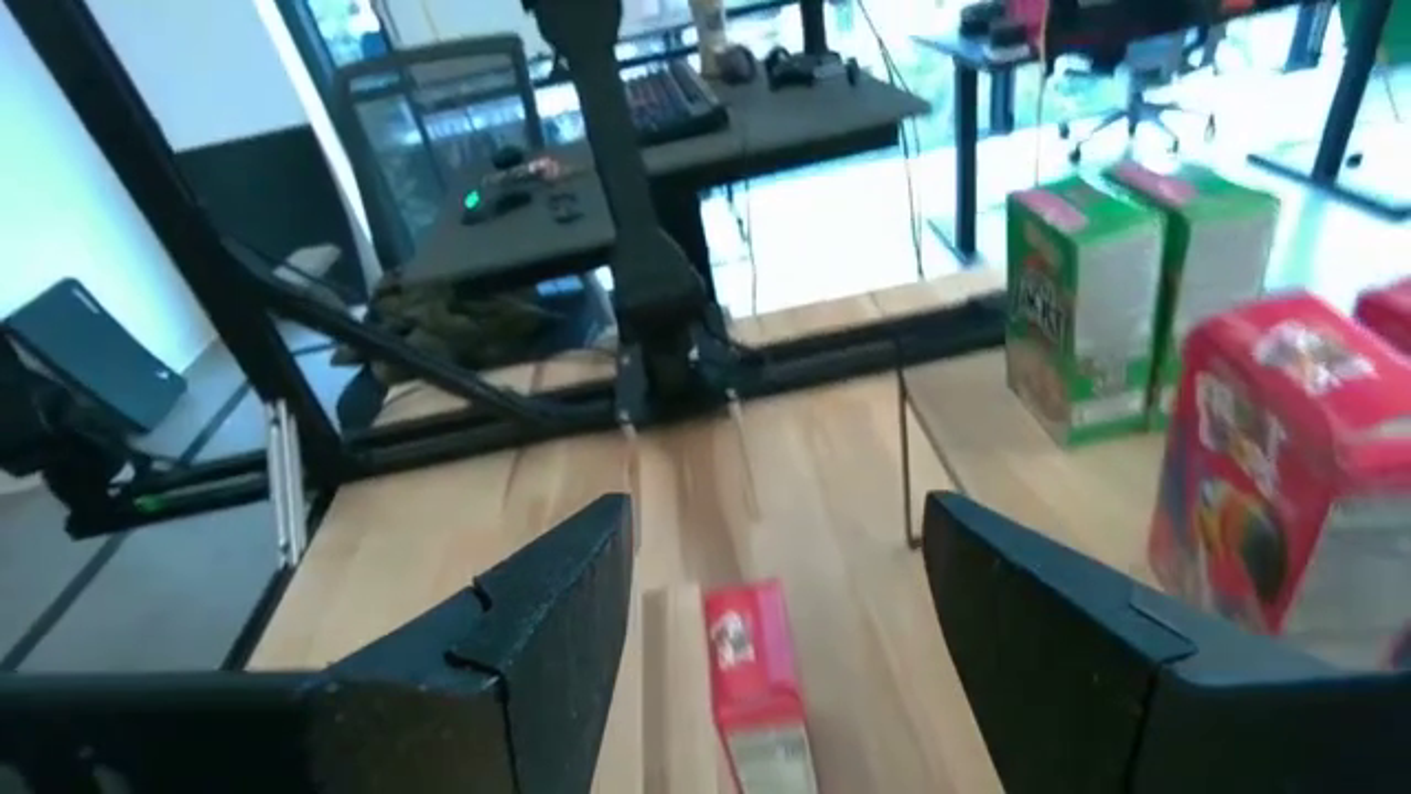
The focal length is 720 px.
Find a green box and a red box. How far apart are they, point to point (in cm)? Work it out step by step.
Green box: pixel (1222, 212), depth ≈ 30.5 cm
Red box: pixel (757, 695), depth ≈ 31.8 cm
Difference in the image plane ≈ 29.1 cm
Depth difference = 31.8 - 30.5 = 1.3 cm
Straight-line distance = √(difference in the image plane² + depth difference²) = √(29.1² + 1.3²) = 29.1 cm
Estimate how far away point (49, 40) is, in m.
0.499
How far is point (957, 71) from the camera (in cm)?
245.4
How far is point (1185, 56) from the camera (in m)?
3.218
